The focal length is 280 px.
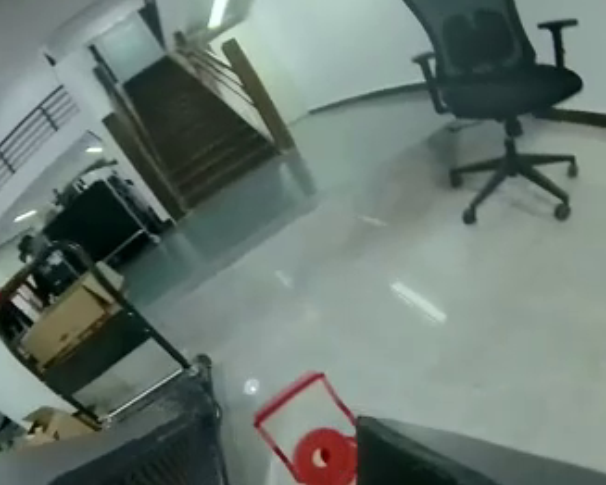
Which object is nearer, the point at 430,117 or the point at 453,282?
the point at 453,282

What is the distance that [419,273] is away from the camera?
1102mm

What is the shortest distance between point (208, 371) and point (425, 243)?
1059 millimetres

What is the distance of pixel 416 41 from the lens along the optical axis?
7.501 feet

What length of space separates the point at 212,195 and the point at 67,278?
2.083 metres

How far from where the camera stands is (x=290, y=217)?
4.571 ft

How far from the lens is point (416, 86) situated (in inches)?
104.81

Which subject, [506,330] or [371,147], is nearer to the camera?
[506,330]

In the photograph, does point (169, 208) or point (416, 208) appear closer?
point (416, 208)

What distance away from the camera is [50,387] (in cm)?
72.6

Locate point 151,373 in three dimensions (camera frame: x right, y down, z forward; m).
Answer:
(-0.857, 0.726, 1.341)

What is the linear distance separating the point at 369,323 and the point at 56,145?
25.277 ft

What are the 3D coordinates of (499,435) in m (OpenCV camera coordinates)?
(0.485, 0.438, 0.511)

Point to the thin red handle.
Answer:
(290, 393)

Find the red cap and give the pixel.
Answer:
[325, 458]

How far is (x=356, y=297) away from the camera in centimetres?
115.1

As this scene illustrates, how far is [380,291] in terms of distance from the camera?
111.6 cm

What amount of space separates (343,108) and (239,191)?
83.68 inches

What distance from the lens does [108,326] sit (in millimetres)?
765
